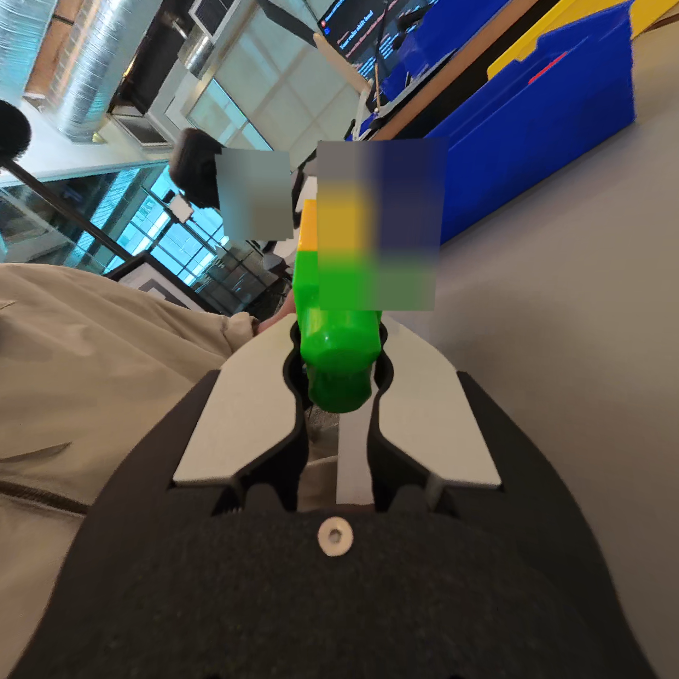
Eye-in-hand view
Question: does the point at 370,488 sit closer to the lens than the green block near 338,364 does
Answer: No

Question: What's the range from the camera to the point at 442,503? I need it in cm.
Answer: 6.3

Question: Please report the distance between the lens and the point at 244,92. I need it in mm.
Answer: 4109

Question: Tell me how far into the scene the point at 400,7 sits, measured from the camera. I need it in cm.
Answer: 274.1

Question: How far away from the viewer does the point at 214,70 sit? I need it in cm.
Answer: 394.4

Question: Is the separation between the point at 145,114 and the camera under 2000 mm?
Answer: No

